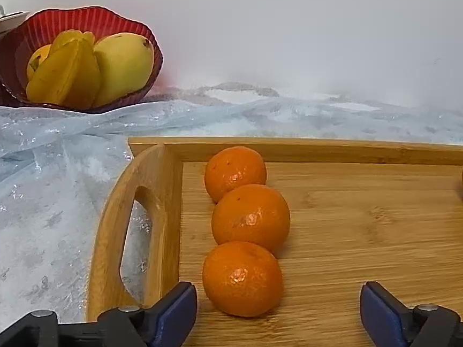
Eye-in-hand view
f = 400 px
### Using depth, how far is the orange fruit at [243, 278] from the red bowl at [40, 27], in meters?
0.489

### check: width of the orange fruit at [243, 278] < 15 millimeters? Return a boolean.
false

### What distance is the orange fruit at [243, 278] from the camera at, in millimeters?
168

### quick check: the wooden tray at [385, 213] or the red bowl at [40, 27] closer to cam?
wooden tray

